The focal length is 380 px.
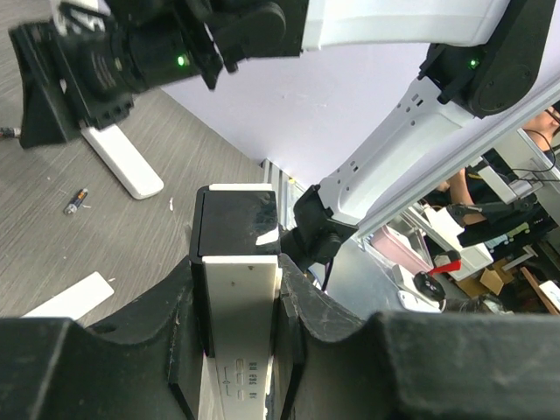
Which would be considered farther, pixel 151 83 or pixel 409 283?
pixel 409 283

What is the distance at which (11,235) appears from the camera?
330mm

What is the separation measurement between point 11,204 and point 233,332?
34.7 cm

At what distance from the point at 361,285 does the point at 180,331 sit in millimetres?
739

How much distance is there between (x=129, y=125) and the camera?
56.7 centimetres

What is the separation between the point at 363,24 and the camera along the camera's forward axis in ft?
1.061

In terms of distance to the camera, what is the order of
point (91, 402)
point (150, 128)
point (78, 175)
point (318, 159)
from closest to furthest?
point (91, 402) → point (78, 175) → point (150, 128) → point (318, 159)

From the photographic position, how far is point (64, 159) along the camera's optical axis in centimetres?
43.2

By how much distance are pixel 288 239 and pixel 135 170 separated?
0.240m

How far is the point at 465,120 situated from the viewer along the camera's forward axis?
1.391ft

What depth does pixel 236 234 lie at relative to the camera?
0.323 feet

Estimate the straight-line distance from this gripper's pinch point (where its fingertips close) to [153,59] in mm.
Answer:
218

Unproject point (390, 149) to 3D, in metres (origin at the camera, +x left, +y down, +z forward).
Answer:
(-0.128, -0.071, 0.454)

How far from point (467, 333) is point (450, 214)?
156.6 cm

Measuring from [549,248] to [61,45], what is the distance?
509.9 cm

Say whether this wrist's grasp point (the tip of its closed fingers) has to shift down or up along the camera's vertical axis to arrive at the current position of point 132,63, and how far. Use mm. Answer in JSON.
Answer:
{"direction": "up", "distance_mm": 138}

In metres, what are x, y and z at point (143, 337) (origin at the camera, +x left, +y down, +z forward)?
(0.024, 0.022, 0.064)

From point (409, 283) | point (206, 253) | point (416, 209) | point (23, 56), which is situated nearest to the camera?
point (206, 253)

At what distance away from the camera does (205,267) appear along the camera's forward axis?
0.095m

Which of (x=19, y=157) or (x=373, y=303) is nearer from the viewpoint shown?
(x=19, y=157)

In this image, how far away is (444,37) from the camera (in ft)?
1.161

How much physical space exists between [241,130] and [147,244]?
0.412 meters

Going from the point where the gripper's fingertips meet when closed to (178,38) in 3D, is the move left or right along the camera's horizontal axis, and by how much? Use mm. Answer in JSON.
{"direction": "left", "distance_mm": 60}

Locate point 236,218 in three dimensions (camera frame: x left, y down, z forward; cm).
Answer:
(1.2, 0.2, 10.2)

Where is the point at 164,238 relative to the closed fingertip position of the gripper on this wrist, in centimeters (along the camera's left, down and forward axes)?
(13.0, 1.8, 32.4)

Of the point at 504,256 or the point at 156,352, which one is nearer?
the point at 156,352

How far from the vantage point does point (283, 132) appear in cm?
80.3
